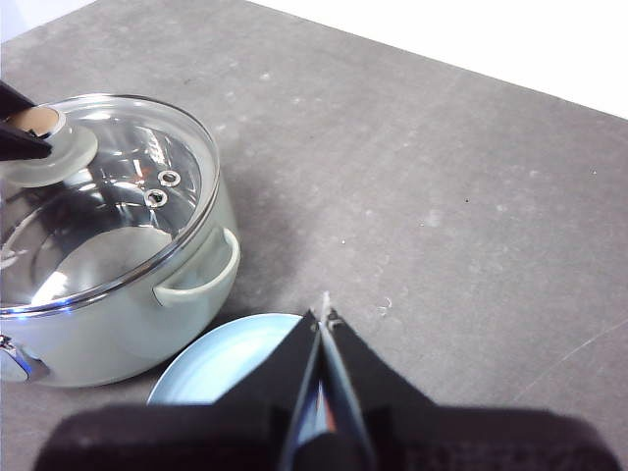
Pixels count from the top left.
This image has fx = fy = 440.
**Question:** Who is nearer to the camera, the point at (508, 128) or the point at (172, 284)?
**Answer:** The point at (172, 284).

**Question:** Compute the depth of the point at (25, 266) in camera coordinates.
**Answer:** 41 cm.

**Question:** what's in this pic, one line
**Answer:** A pale pot with a clear lid and a light blue plate on a dark grey surface, with a dark gripper at the bottom edge.

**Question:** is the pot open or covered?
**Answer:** It's covered by its lid.

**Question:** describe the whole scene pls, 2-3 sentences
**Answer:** A pale pot with a see-through lid sits at the left on a dark grey surface, and something black reaches in from the left edge at the lid's knob. A light blue plate is in front of it, partly hidden by the dark gripper at the bottom. The rest of the surface is mostly bare, with a white background beyond it.

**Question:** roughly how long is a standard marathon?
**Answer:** About 42.2 km

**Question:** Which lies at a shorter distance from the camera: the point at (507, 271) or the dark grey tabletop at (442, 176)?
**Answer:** The point at (507, 271).

